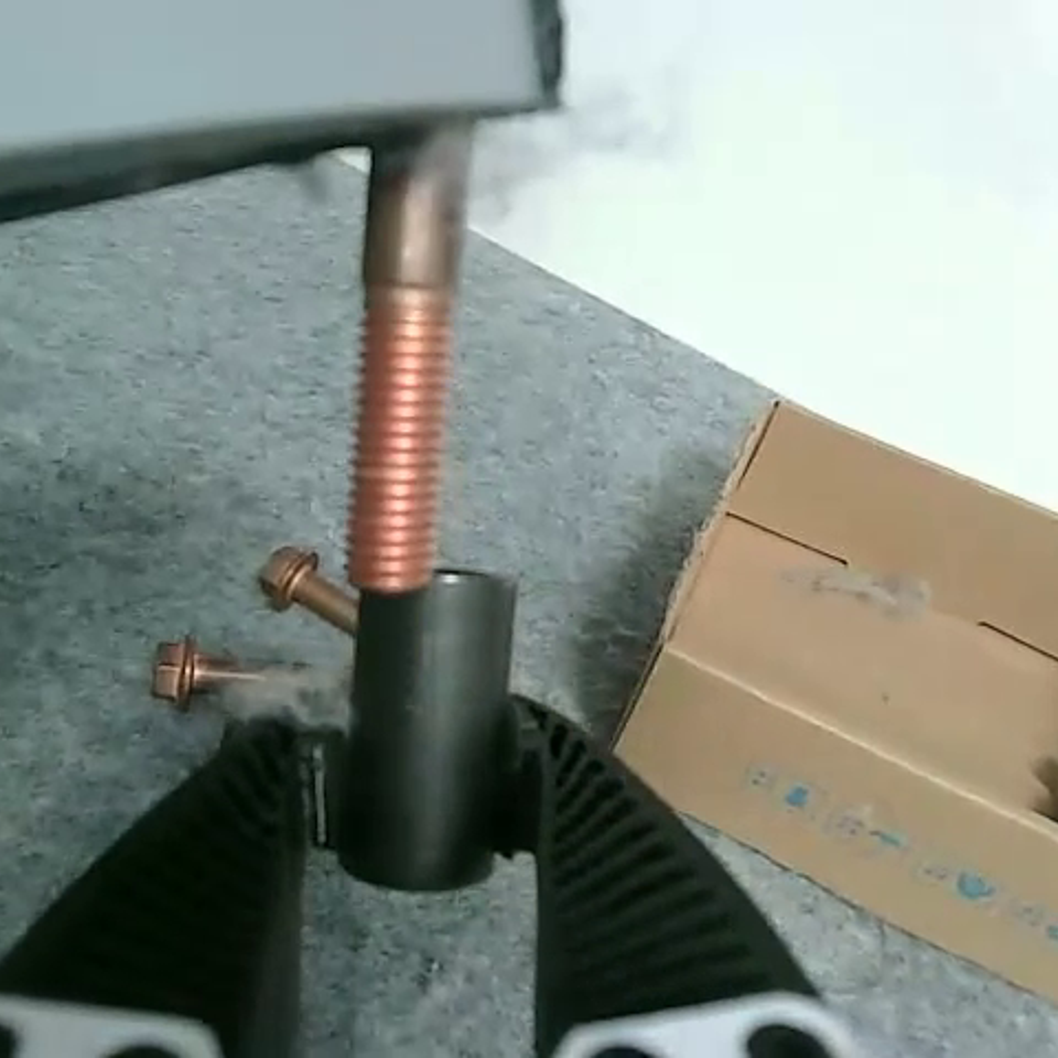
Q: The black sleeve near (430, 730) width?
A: To grasp the black sleeve near (430, 730), the gripper must open about 1.9 cm.
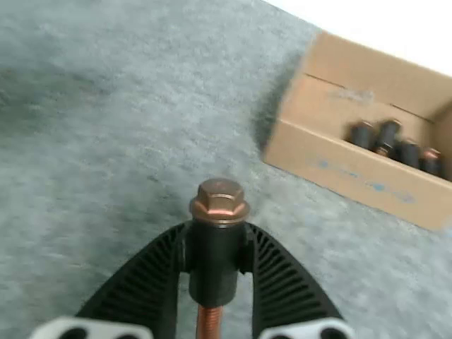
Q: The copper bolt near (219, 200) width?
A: To grasp the copper bolt near (219, 200), the gripper must open about 1.9 cm.
